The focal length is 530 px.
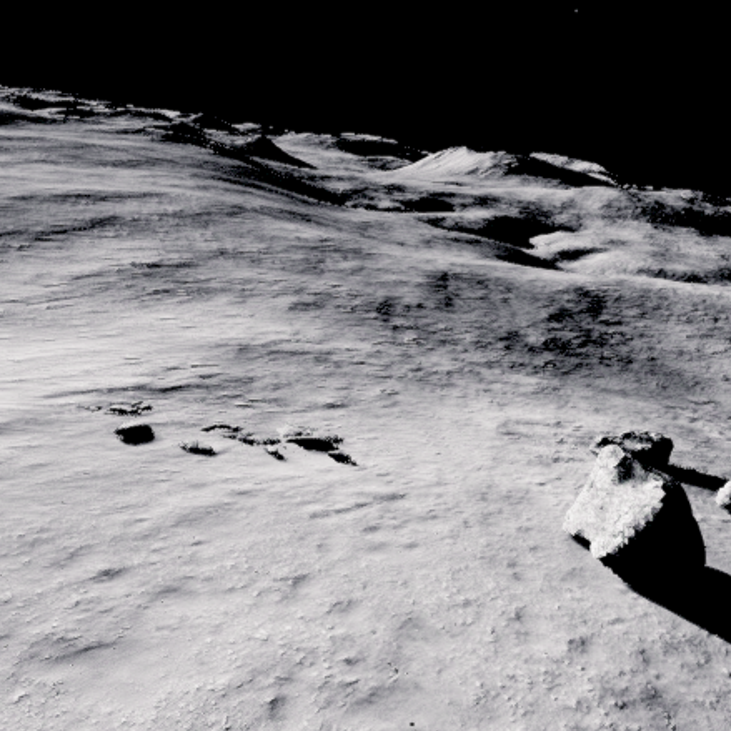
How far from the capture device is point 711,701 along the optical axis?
26.8ft

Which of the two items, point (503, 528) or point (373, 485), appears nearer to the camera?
point (503, 528)

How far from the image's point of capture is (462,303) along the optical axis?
179 feet

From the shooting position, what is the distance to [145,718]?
21.4 ft

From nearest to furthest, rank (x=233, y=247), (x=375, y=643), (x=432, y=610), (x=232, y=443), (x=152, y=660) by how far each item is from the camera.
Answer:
(x=152, y=660)
(x=375, y=643)
(x=432, y=610)
(x=232, y=443)
(x=233, y=247)

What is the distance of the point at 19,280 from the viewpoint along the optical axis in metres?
46.9

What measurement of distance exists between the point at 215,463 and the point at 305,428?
5.00 m

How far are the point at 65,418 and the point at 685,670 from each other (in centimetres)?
1831

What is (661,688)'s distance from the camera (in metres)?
8.26

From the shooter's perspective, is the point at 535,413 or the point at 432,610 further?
the point at 535,413

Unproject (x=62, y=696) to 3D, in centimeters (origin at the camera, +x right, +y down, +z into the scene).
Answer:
(-385, 422, 670)

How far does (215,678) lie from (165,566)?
9.83ft

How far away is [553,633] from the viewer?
9.18 m

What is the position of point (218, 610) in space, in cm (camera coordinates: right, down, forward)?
(-241, 405, 870)

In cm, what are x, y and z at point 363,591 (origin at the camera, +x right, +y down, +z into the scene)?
(-2, 417, 965)

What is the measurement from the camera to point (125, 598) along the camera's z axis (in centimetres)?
873

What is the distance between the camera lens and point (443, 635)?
8.77 metres

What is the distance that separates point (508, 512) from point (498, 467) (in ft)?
14.5

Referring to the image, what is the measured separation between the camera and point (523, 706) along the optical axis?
7.49m

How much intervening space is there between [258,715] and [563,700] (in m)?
4.45

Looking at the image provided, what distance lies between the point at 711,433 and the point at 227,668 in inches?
1407

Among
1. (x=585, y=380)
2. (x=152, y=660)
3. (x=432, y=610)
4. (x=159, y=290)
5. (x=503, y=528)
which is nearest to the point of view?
(x=152, y=660)

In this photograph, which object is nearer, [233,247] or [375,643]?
[375,643]
